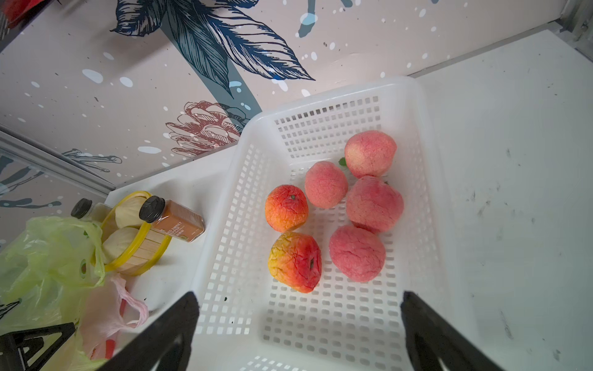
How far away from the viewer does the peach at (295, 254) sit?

0.249 m or so.

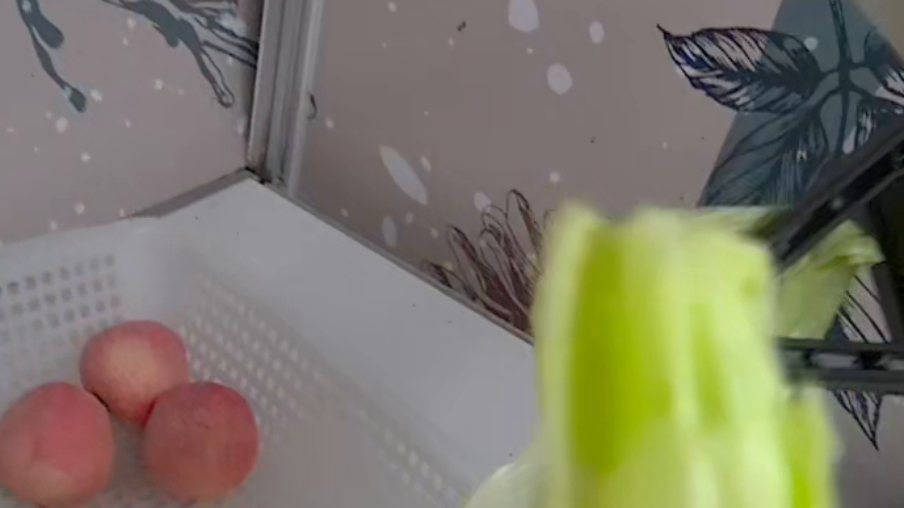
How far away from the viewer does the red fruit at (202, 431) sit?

0.528 m or so.

